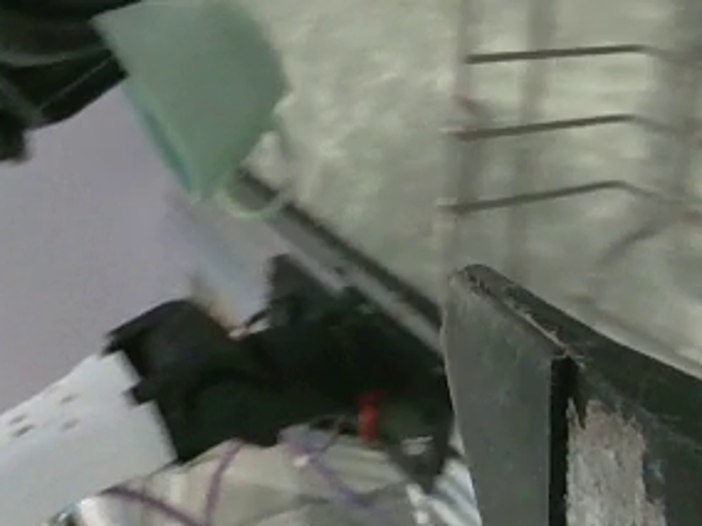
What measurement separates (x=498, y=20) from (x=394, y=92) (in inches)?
3.80

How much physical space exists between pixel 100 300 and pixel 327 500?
0.948ft

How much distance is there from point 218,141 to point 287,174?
28.4cm

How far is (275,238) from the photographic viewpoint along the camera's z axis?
0.704 metres

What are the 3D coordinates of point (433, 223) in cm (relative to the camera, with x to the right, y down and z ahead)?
(4.4, -2.3, 55.0)

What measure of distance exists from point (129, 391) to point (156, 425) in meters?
0.024

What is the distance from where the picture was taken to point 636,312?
44.0 cm

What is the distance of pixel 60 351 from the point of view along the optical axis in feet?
2.836

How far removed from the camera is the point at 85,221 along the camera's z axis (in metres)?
0.823

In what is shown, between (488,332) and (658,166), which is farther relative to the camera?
(658,166)

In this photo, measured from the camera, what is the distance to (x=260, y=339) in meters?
0.591

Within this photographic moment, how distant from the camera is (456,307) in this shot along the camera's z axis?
0.478ft

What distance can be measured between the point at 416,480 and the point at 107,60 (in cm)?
31.7

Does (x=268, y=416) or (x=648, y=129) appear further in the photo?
(x=268, y=416)

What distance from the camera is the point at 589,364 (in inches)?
4.04

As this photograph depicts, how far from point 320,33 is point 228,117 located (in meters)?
0.235

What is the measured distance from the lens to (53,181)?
792 mm

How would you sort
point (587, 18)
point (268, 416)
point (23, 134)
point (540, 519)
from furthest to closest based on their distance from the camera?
1. point (268, 416)
2. point (587, 18)
3. point (23, 134)
4. point (540, 519)

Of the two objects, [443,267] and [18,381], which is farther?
[18,381]

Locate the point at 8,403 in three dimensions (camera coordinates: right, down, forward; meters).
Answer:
(-0.308, 0.127, 0.857)

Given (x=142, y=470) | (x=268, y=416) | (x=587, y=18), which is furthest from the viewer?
(x=268, y=416)

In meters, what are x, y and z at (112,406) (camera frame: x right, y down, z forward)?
(-0.128, 0.076, 0.517)

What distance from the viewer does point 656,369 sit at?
0.339 feet
